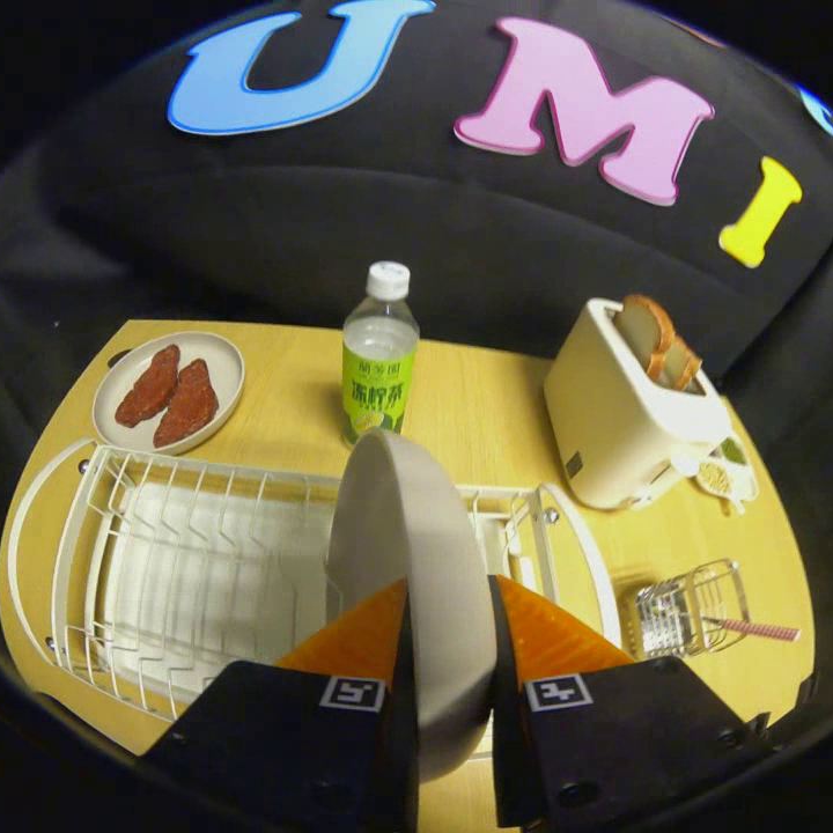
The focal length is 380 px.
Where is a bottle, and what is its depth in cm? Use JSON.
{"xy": [378, 360], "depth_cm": 27.6}
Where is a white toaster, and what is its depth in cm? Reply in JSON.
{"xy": [623, 421], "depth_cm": 31.5}
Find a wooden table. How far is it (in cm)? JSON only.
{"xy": [483, 417], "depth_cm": 45.0}
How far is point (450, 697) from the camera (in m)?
0.07
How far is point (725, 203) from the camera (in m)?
0.40
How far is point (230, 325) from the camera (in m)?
0.46
